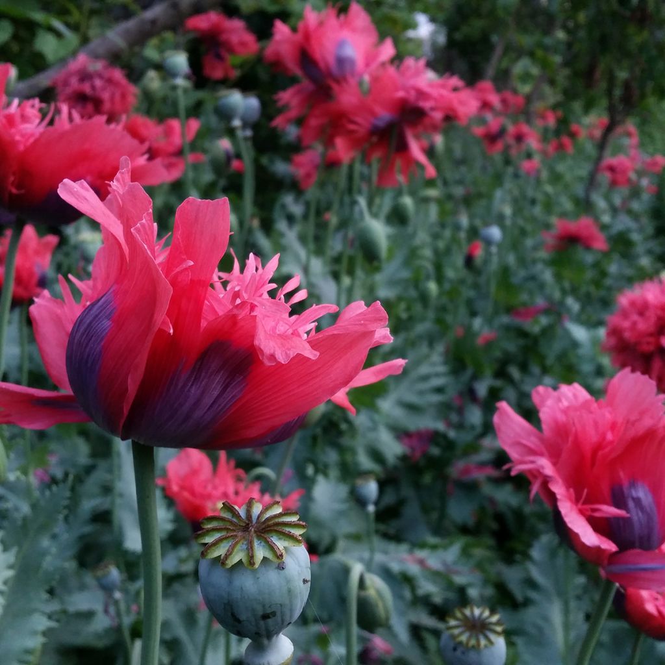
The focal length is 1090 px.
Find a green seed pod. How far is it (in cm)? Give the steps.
Pixel: (374, 603)
Edges: (372, 573), (375, 632)
Size in pixels = √((375 − 372)² + (632 − 573)²) = 59 px
Physical size ≈ 2.7 cm
Depth = focal length × physical size / size in pixels = 1090 × 2.7 / 59 = 49.9 cm
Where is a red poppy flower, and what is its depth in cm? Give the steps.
Pixel: (213, 486)
Edges: (157, 478), (299, 500)
Size in pixels = √((299 − 157)² + (500 − 478)²) = 144 px
Physical size ≈ 7.7 cm
Depth = focal length × physical size / size in pixels = 1090 × 7.7 / 144 = 58.3 cm
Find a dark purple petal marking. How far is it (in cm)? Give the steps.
Pixel: (90, 358)
Edges: (89, 415), (91, 303)
Size in pixels = √((91 − 89)² + (415 − 303)²) = 112 px
Physical size ≈ 3.7 cm
Depth = focal length × physical size / size in pixels = 1090 × 3.7 / 112 = 36.0 cm
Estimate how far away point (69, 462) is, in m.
0.712
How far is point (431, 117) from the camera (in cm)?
79.2
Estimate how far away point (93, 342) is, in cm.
35.9
